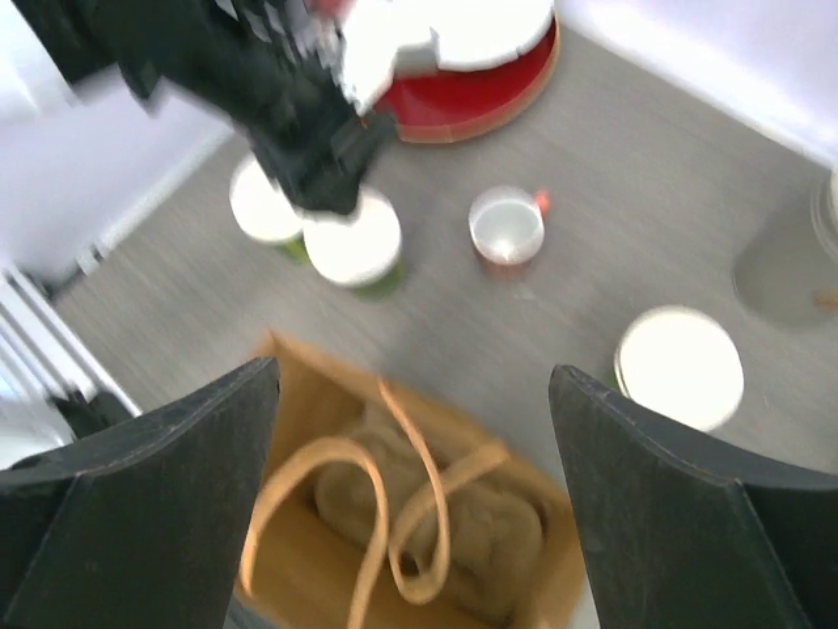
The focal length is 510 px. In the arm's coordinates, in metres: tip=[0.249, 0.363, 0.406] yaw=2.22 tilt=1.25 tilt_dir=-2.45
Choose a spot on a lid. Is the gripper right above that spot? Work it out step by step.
Lid: pixel (676, 361)
Spot straight below the gripper: (467, 472)
Gap right in the picture ≈ 0.167 m
Gap up in the picture ≈ 0.073 m
Picture right, in the arm's axes = (cos(yaw), sin(yaw)) = (cos(2.22), sin(2.22)) = (-0.605, 0.797)
Picture up, in the arm's axes = (-sin(yaw), cos(yaw)) = (-0.797, -0.605)
Move = gap right × picture right + gap up × picture up = 0.167 × (-0.605, 0.797) + 0.073 × (-0.797, -0.605) = (-0.159, 0.089) m
Goal = tip + move = (0.249, 0.363) + (-0.159, 0.089) = (0.090, 0.452) m
Length of the move = √((-0.159)² + 0.089²) = 0.182 m
Lined up (within 0.02 m)? 0.182 ≥ 0.02, so no
